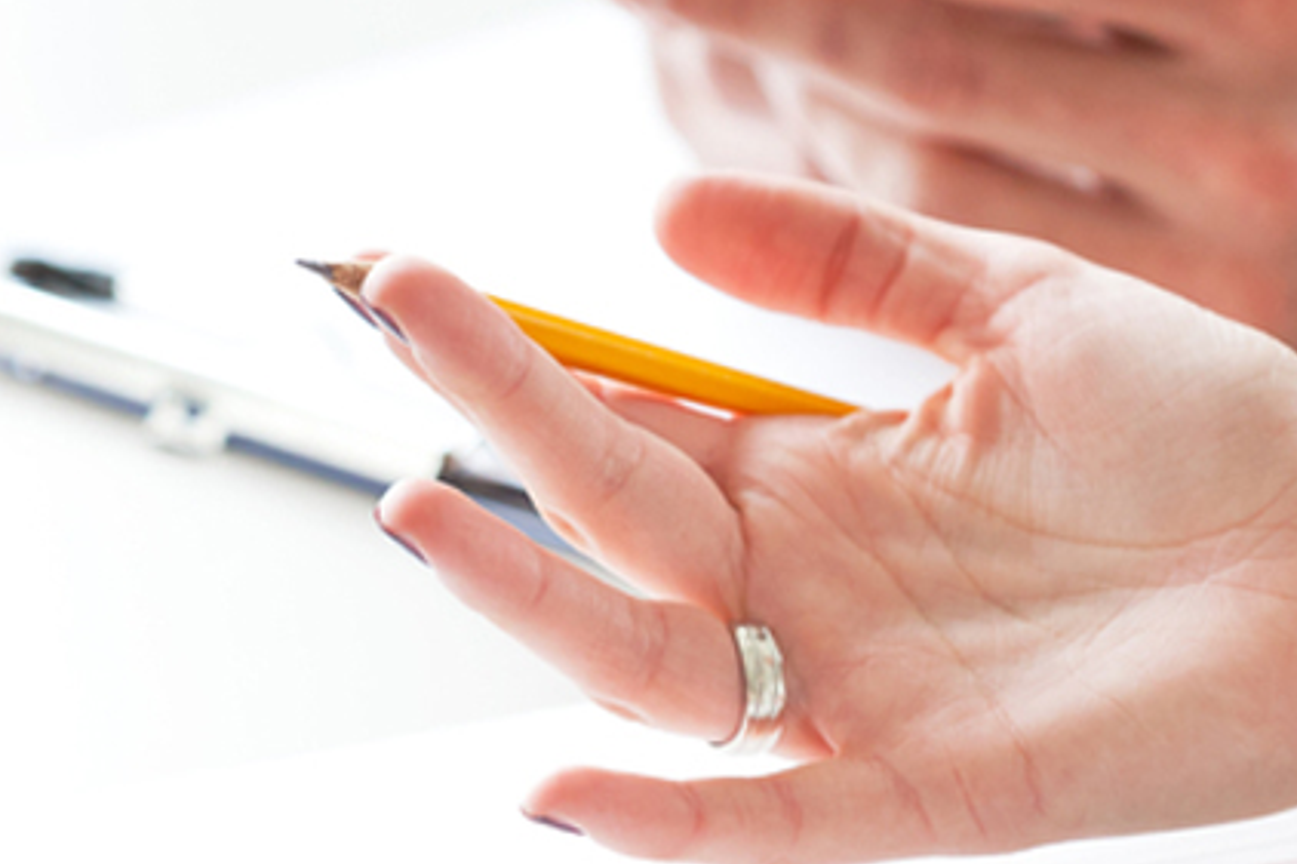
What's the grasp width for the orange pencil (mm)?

7 mm

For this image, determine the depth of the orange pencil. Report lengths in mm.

660 mm

